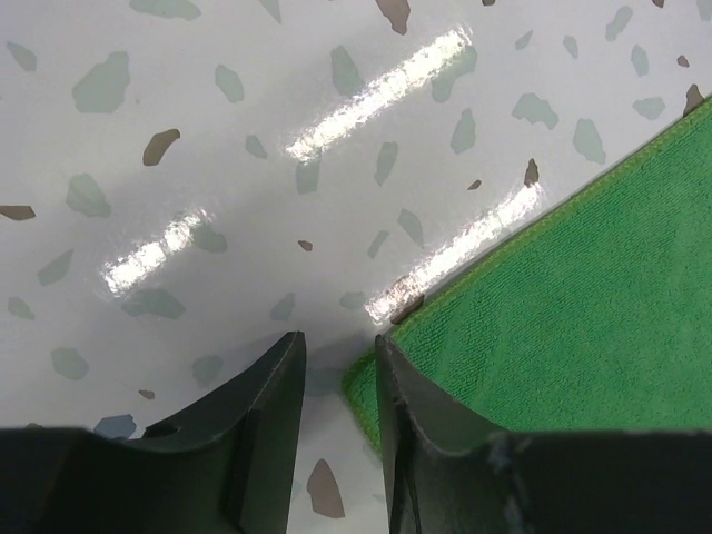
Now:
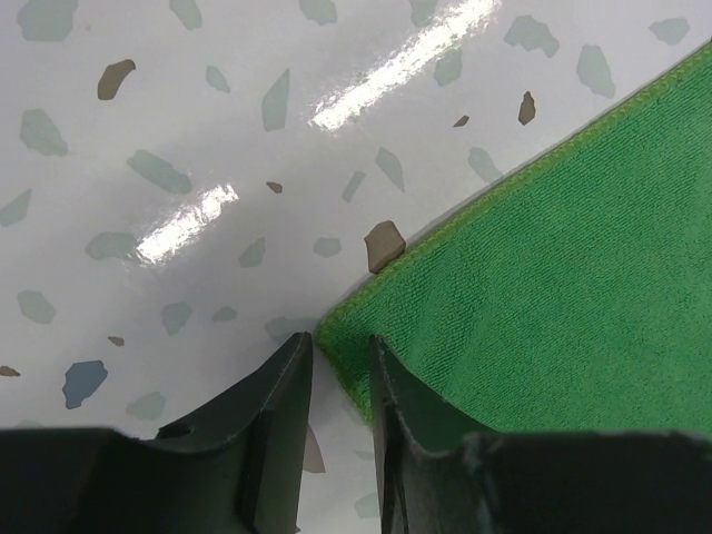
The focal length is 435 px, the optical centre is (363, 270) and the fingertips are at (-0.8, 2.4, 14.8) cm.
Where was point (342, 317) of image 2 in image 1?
[366, 366]
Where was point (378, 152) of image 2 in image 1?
[400, 213]
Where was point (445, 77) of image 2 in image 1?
[461, 146]
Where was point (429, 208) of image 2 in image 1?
[446, 264]
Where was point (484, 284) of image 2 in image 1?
[495, 332]
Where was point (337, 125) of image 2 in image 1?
[364, 188]
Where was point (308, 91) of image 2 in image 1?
[338, 158]
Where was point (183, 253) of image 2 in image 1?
[215, 308]
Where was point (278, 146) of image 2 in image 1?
[310, 208]
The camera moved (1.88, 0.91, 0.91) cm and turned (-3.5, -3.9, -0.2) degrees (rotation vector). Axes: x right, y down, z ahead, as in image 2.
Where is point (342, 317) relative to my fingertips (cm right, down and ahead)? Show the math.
Same point in image 1: (366, 366)
Lens distortion: small
Without the rotation = (366, 366) rotated by (3.5, 3.9, 0.2) degrees = (395, 339)
Parallax in x = 395 - 342 = 53 px
Pixels from centre = 395 - 363 = 32 px
Depth = (focal length * move right - pixels from centre * move ahead) / parallax = (435 * 1.88 - 32 * 0.91) / 53 = (817.8 - 29.12) / 53 = 788.68 / 53 = 14.9 cm
Right of the camera = (x - centre x) * depth / focal length = (342 - 363) * 14.9 / 435 = -0.7 cm
Down from the camera = (y - centre y) * depth / focal length = (317 - 270) * 14.9 / 435 = 1.6 cm
Offset = (right, down, depth) - fingertips = (-0.7, 1.6, 14.9) - (-0.8, 2.4, 14.8) = (0.1, -0.8, 0.1) cm
Between the fingers? maybe
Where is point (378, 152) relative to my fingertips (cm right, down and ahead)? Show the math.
Same point in image 1: (400, 213)
Lens distortion: small
Without the rotation = (400, 213) rotated by (3.5, 3.9, 0.2) degrees = (431, 185)
Parallax in x = 431 - 378 = 53 px
Pixels from centre = 431 - 363 = 68 px
Depth = (focal length * move right - pixels from centre * move ahead) / parallax = (435 * 1.88 - 68 * 0.91) / 53 = (817.8 - 61.88) / 53 = 755.92 / 53 = 14.3 cm
Right of the camera = (x - centre x) * depth / focal length = (378 - 363) * 14.3 / 435 = 0.5 cm
Down from the camera = (y - centre y) * depth / focal length = (152 - 270) * 14.3 / 435 = -3.9 cm
Offset = (right, down, depth) - fingertips = (0.5, -3.9, 14.3) - (-0.8, 2.4, 14.8) = (1.3, -6.3, -0.5) cm
Between the fingers? no
